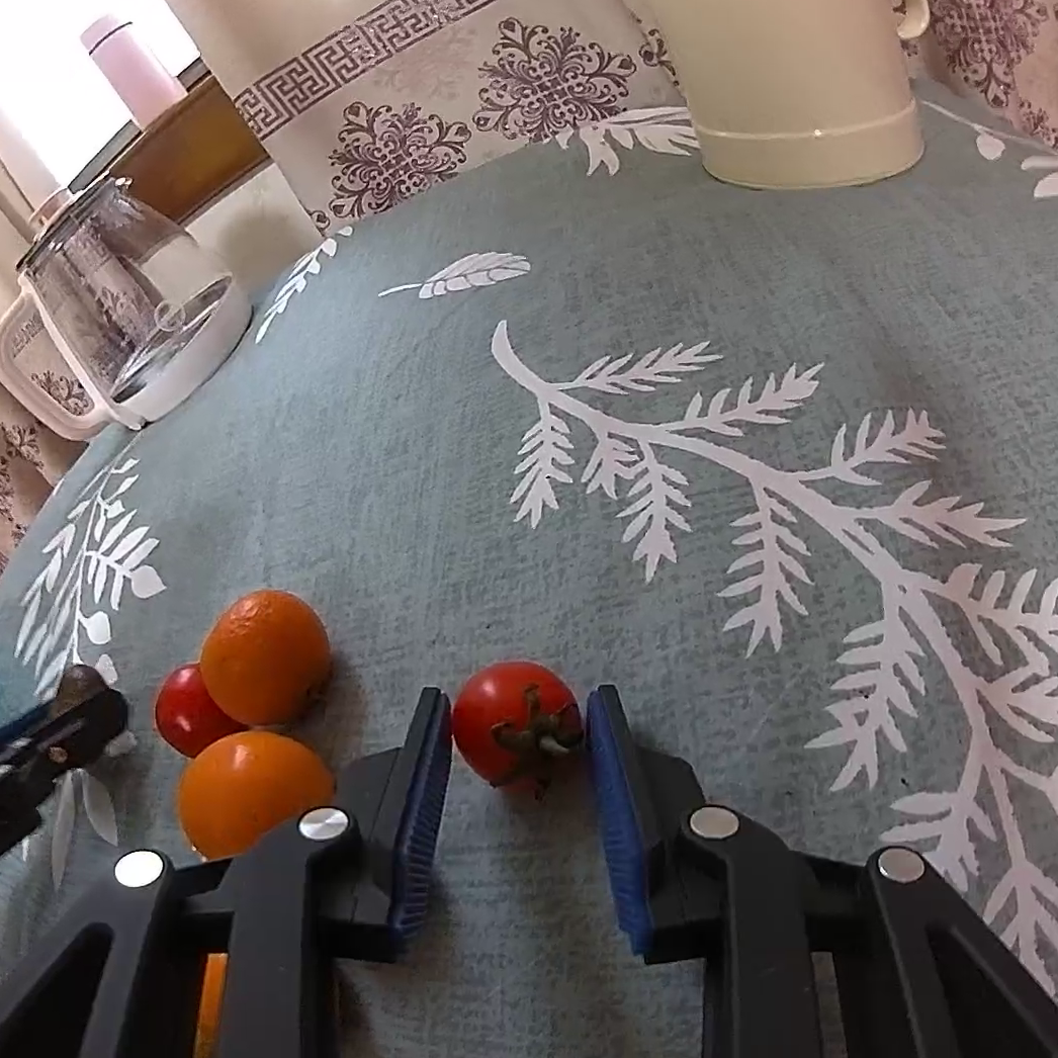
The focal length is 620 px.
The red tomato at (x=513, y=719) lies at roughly 11cm from the camera.
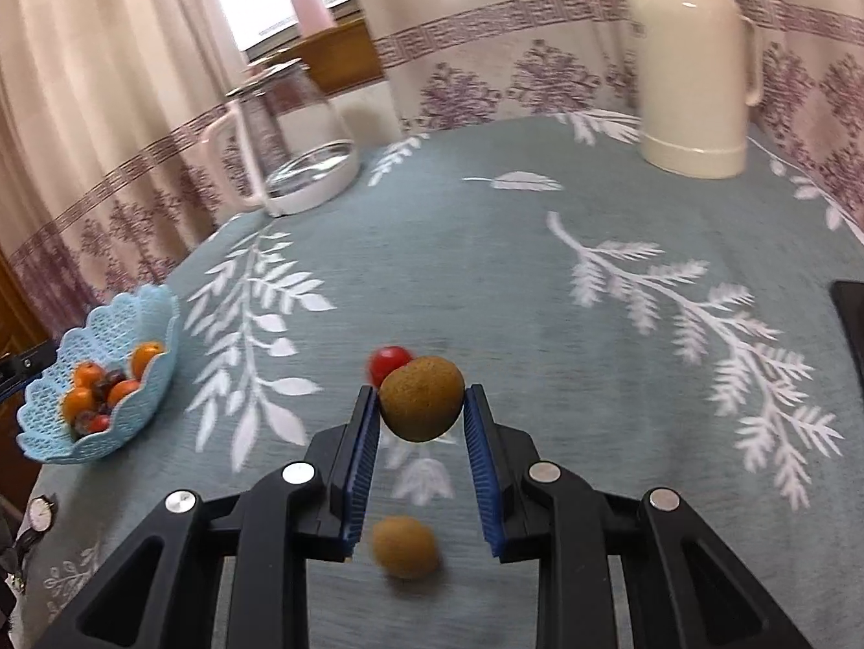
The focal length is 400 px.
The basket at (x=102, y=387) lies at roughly 27cm from the camera.
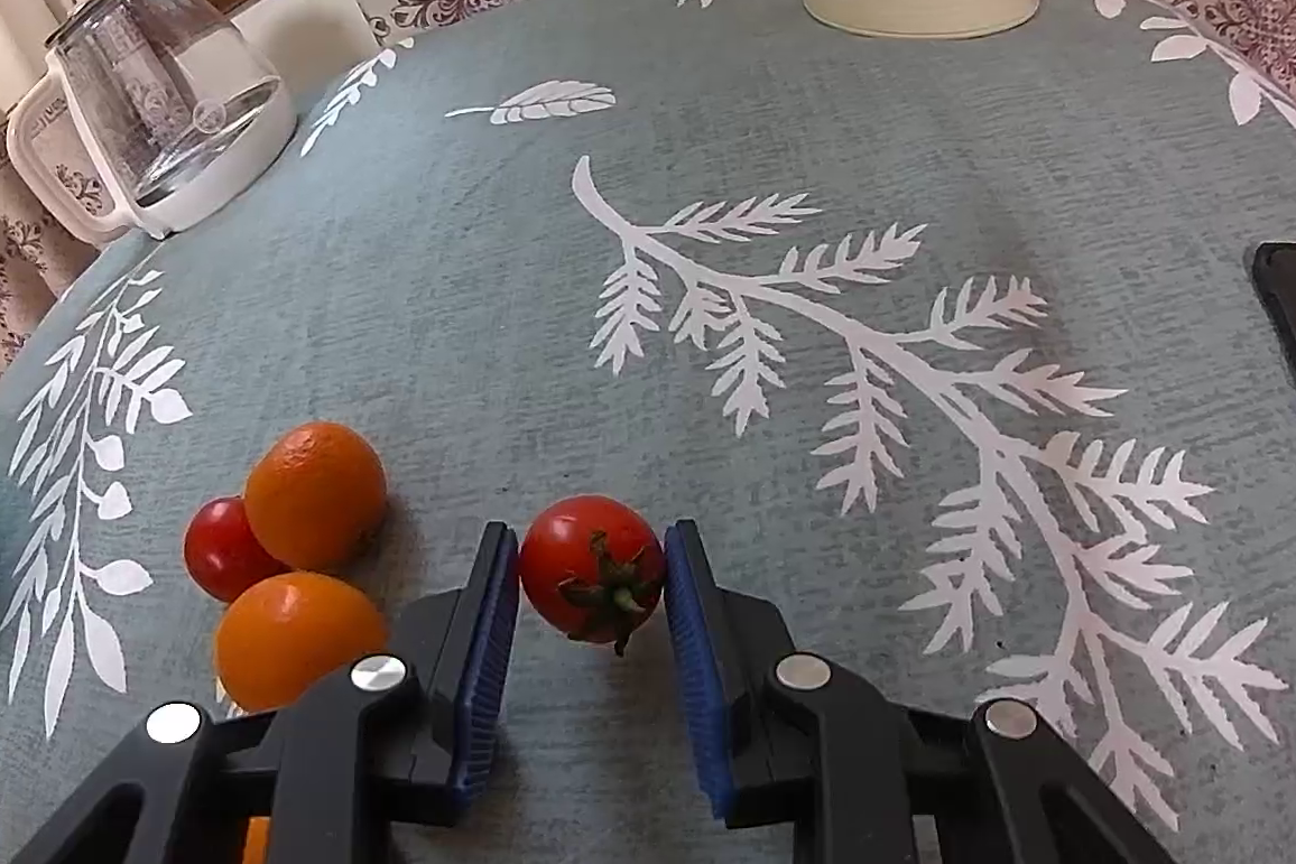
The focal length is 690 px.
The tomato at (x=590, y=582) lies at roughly 11cm from the camera.
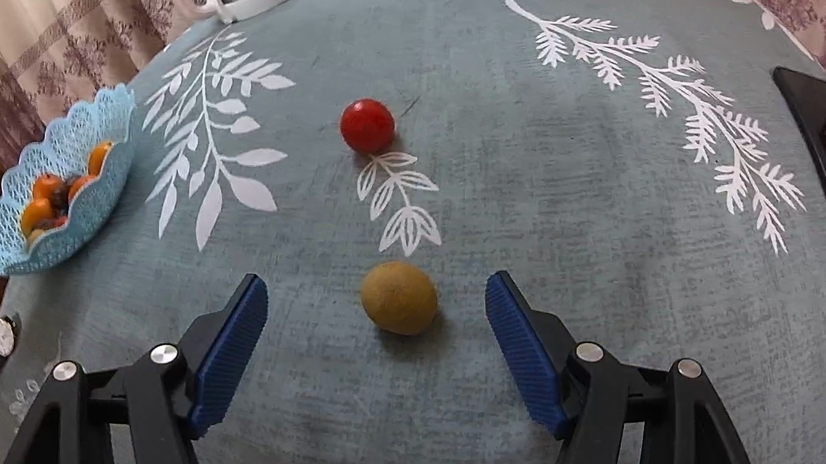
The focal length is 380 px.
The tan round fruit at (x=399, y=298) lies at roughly 12cm from the camera.
